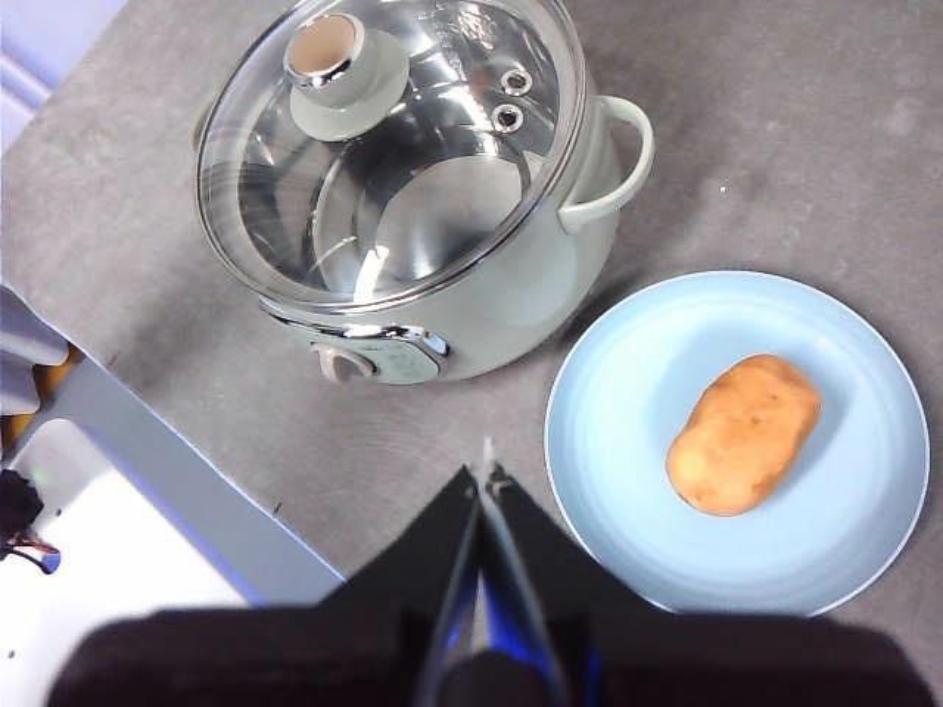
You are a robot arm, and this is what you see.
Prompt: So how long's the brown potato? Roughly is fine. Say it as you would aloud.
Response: ninety millimetres

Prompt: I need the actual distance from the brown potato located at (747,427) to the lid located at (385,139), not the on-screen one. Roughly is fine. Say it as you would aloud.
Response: three hundred nineteen millimetres

